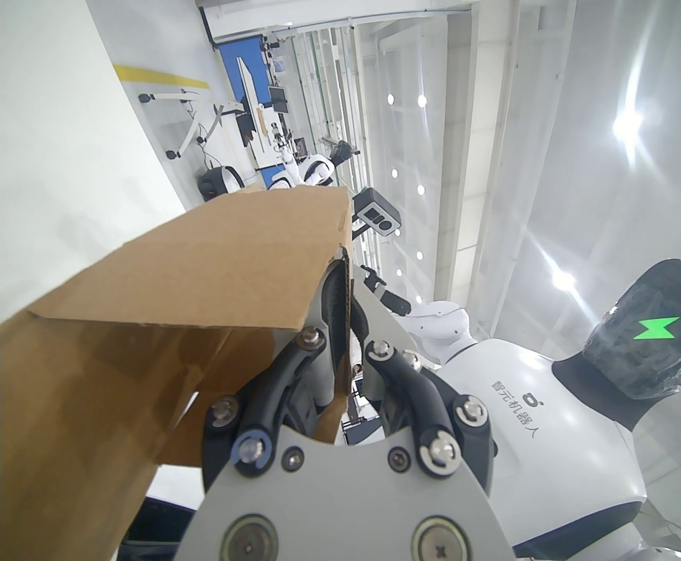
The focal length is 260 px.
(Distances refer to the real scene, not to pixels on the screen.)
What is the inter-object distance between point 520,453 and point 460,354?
169 millimetres

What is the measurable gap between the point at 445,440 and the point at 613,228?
4771 mm

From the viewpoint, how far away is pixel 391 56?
4745 mm

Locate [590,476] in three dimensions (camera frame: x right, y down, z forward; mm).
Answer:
(279, 226, 259)

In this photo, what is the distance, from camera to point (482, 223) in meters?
5.01

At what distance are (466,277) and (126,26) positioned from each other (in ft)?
20.63

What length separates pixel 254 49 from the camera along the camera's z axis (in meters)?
4.07

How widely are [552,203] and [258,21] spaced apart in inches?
219.09

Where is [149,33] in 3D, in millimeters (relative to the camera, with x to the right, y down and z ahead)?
(-1735, -2159, 1995)

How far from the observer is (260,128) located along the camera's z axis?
188.7 cm

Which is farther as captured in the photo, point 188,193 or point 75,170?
point 188,193

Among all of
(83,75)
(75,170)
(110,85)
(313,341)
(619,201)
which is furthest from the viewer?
(619,201)

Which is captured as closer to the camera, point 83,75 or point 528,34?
point 83,75

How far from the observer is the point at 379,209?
0.34 metres

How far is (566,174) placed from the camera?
137.61 inches

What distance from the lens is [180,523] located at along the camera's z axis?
1.843 ft

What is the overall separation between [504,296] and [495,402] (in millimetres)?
5619

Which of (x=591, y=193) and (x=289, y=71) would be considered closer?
(x=591, y=193)

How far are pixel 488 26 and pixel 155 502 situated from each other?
5387 mm

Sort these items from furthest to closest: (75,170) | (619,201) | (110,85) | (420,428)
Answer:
(619,201), (110,85), (75,170), (420,428)

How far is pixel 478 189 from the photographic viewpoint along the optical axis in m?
4.63

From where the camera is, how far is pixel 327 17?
3.99 m

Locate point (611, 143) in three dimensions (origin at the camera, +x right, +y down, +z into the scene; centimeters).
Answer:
(330.4, -173.2, 287.3)
